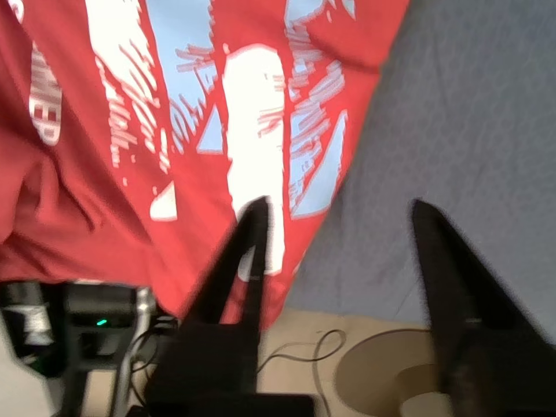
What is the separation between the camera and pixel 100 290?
2.421 ft

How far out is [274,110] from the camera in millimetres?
144

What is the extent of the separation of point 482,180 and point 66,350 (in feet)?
2.766

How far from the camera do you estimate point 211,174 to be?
16.0cm

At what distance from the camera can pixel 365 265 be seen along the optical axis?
25.2cm

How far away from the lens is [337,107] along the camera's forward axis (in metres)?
0.144

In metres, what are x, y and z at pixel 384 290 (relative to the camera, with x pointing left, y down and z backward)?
(-0.078, 0.060, -0.265)

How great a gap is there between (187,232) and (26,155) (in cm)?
7.3

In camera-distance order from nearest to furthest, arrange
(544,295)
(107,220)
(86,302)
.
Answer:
(107,220) → (544,295) → (86,302)

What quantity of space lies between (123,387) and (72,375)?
0.116 meters

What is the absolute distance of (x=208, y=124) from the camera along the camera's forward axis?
0.149 meters

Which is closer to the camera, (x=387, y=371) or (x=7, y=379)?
(x=7, y=379)

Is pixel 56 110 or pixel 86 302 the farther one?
pixel 86 302

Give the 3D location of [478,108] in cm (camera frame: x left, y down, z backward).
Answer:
(-10.7, -5.4, -19.0)

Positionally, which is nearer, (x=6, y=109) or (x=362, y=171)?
(x=6, y=109)

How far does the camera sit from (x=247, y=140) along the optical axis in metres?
0.151

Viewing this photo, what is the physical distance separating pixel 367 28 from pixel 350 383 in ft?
3.758

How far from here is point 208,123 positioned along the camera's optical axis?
0.149 m

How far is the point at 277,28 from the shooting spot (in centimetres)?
13.0

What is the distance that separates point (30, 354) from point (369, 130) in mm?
866

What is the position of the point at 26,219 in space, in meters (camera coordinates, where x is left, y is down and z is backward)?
(0.124, 0.006, -0.193)

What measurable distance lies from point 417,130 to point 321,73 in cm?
8.3

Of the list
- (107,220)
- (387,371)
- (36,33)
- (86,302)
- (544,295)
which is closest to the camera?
(36,33)
